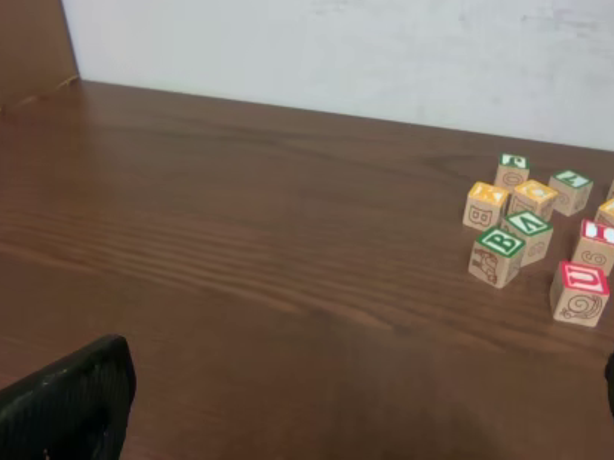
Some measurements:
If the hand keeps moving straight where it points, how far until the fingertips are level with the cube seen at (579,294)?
7.5 in along the approach axis.
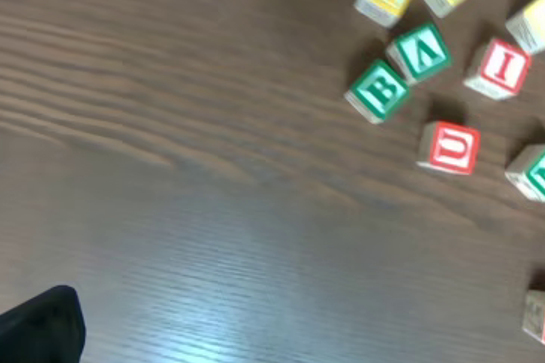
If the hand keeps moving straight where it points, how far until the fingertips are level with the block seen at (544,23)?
10.5 in along the approach axis.
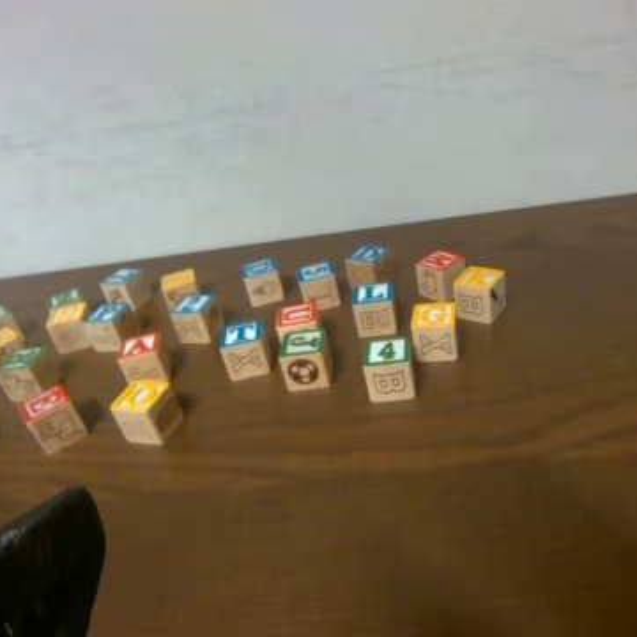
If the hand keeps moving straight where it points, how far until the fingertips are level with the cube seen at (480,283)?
12.8 in along the approach axis.
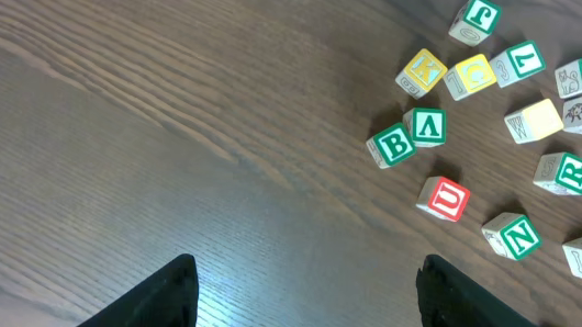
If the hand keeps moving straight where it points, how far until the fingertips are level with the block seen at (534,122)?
8.9 in along the approach axis.
